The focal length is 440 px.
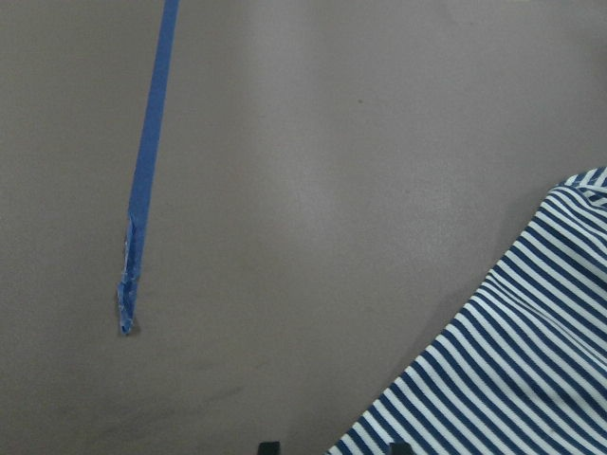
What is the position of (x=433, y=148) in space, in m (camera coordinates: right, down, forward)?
(0.074, -0.046, 0.250)

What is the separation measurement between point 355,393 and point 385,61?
0.700ft

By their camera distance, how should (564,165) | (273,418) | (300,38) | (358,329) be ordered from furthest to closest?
(300,38) → (564,165) → (358,329) → (273,418)

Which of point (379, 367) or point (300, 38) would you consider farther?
point (300, 38)

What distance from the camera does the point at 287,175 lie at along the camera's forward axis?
0.762 ft

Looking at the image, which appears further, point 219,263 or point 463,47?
point 463,47

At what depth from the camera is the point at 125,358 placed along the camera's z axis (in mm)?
176

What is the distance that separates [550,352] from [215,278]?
14.6 centimetres

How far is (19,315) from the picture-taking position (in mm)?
183

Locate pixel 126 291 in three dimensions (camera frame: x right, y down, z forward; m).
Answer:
(-0.077, 0.027, 0.192)

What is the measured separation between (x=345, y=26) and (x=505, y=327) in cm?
22.8

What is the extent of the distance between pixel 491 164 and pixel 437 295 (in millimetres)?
92

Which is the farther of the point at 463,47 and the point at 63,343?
the point at 463,47

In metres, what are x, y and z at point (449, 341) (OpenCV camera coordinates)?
(0.060, 0.046, 0.184)

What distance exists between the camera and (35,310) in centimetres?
18.5

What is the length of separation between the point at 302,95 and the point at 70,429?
20.6 cm

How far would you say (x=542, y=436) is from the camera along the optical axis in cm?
16.8

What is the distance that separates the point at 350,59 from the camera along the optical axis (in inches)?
11.39

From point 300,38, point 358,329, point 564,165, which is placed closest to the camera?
point 358,329

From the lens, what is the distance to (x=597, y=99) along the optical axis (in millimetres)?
282

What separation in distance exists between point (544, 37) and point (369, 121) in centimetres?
16.5

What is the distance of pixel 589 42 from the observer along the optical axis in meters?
0.316

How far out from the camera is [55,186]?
0.723 feet
